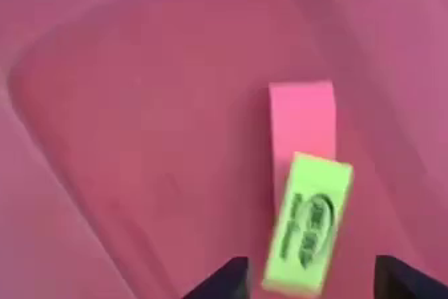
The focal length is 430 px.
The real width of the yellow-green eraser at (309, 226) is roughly 0.8 in.
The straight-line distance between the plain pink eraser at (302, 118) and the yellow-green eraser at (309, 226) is 1.4 in.
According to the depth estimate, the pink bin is 6.0 in from the camera.
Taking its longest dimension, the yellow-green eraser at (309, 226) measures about 1.9 in.
